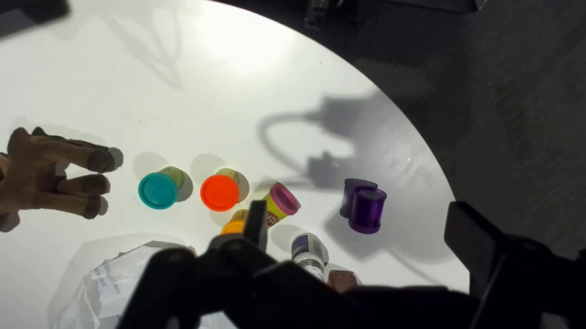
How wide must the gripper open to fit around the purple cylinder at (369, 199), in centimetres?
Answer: 4.1 centimetres
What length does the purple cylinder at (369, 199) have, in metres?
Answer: 0.061 metres
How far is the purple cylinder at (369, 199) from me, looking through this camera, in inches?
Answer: 18.3 inches
